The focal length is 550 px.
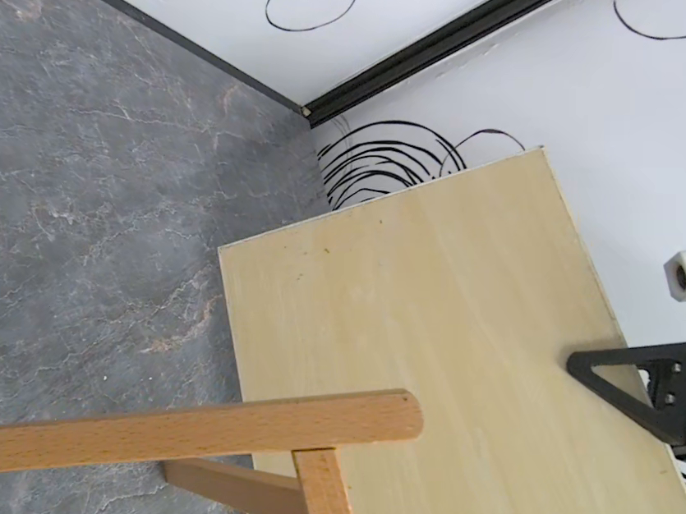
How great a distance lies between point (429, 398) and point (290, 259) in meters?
0.168

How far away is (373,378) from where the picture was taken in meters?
0.481

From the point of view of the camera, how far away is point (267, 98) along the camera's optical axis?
76.7 cm

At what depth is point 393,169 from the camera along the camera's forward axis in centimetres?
88.5

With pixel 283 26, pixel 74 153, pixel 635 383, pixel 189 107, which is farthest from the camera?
pixel 283 26

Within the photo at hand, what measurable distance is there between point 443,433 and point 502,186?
20.0cm

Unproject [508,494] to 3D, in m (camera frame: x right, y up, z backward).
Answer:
(0.116, -0.165, -0.438)

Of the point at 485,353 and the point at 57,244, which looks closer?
the point at 57,244

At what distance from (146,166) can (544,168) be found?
1.136ft

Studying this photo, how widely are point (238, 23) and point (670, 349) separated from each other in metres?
0.539

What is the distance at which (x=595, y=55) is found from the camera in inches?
30.90

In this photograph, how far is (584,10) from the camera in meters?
0.795

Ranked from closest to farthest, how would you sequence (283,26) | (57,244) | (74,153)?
(57,244) → (74,153) → (283,26)

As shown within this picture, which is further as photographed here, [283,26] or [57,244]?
[283,26]

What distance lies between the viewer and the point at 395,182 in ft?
2.892

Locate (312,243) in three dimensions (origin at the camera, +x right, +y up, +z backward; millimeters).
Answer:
(-33, 11, -526)

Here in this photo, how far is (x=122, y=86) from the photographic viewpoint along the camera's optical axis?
0.495 m

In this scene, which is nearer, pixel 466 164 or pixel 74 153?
pixel 74 153

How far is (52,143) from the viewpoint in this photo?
0.399 metres

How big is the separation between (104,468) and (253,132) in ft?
1.478

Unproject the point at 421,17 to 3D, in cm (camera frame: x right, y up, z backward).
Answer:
(9.7, 30.7, -80.5)

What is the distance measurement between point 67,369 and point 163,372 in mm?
94

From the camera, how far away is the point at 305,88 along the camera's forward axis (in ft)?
2.841
